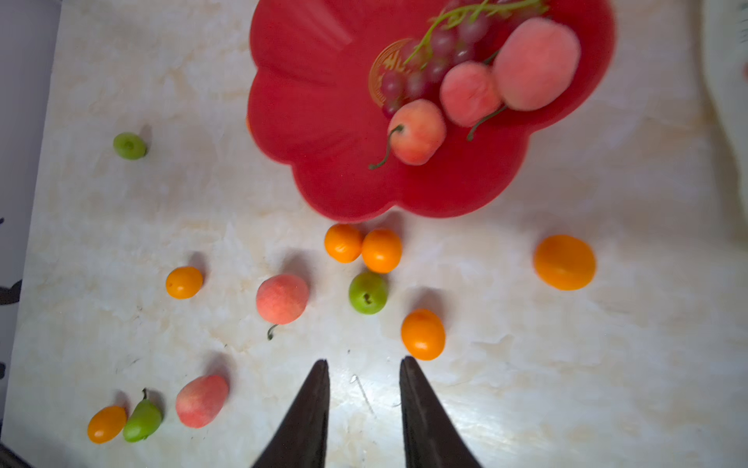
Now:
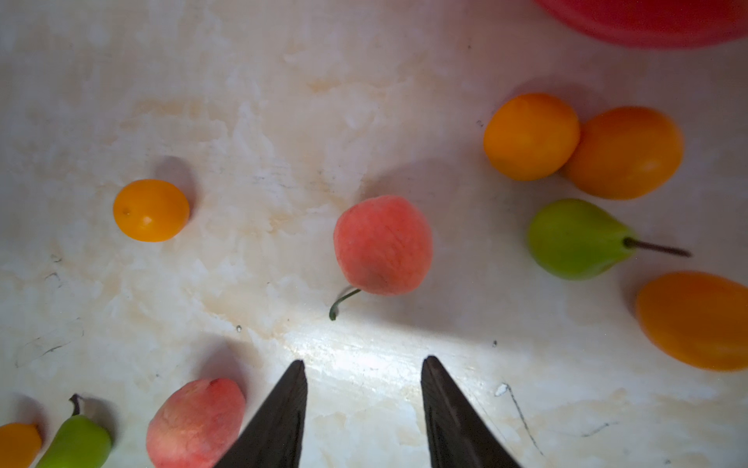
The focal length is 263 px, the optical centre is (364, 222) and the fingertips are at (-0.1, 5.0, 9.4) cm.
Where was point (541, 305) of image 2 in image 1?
[369, 329]
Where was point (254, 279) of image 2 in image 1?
[233, 317]
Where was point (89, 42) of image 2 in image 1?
[159, 192]
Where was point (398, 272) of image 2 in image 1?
[289, 312]
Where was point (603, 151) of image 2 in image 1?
[368, 250]
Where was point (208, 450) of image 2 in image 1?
[203, 409]
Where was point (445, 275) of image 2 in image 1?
[323, 313]
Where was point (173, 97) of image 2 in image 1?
[196, 219]
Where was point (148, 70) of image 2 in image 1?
[185, 206]
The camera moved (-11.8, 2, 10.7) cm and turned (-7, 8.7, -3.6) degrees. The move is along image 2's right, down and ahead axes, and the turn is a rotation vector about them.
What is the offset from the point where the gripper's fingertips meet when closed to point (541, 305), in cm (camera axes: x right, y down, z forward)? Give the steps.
Match in image 1: (369, 329)
Lens distortion: small
With the camera's turn undone = (369, 329) rotated by (7, -8.7, 3.6) degrees = (324, 293)
Disparity in x = 324 - 541 = -217 px
Pixels from centre = 324 - 364 = -40 px
Depth = (focal length * move right - pixels from centre * move ahead) / disparity = (263 * (-11.8) - (-40) * 10.7) / (-217) = (-3103.4 - (-428)) / (-217) = -2675.4 / (-217) = 12.3 cm
Right of the camera: about 8.3 cm
Down from the camera: about 3.7 cm
Offset = (right, down, depth) - fingertips = (8.3, 3.7, 12.3) - (-0.1, 5.0, 9.4) = (8.4, -1.3, 2.9) cm
Is that point where the fingertips would close? no
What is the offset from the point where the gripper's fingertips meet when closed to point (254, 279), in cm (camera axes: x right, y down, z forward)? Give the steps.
Match in image 1: (233, 317)
Lens distortion: small
With the camera's turn undone = (233, 317) rotated by (7, -8.7, 3.6) degrees = (179, 279)
Disparity in x = 179 - 254 = -75 px
Pixels from centre = 179 - 364 = -185 px
Depth = (focal length * move right - pixels from centre * move ahead) / disparity = (263 * (-11.8) - (-185) * 10.7) / (-75) = (-3103.4 - (-1979.5)) / (-75) = -1123.9 / (-75) = 15.0 cm
Right of the camera: about -6.2 cm
Down from the camera: about 3.0 cm
Offset = (right, down, depth) - fingertips = (-6.2, 3.0, 15.0) - (-0.1, 5.0, 9.4) = (-6.1, -2.0, 5.6) cm
Is that point where the fingertips would close? no
